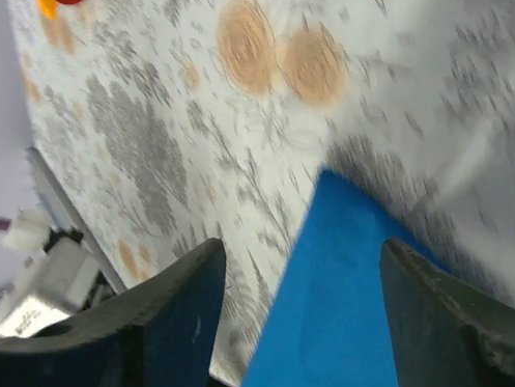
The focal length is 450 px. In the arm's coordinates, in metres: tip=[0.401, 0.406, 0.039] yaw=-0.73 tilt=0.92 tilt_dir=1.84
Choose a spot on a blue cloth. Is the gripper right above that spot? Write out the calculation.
Blue cloth: at (320, 385)
Going straight down, the gripper lands at: (355, 220)
Error right in the picture ≈ -0.021 m
Error up in the picture ≈ -0.103 m
Picture right, in the arm's axes = (cos(yaw), sin(yaw)) = (cos(-0.73), sin(-0.73)) = (0.745, -0.667)
Picture up, in the arm's axes = (-sin(yaw), cos(yaw)) = (0.667, 0.745)
Move = error right × picture right + error up × picture up = -0.021 × (0.745, -0.667) + (-0.103) × (0.667, 0.745) = (-0.084, -0.063) m
Goal = tip + move = (0.401, 0.406) + (-0.084, -0.063) = (0.317, 0.343) m
Length of the move = √((-0.084)² + (-0.063)²) = 0.105 m
Lined up (within 0.02 m)? 0.105 ≥ 0.02, so no
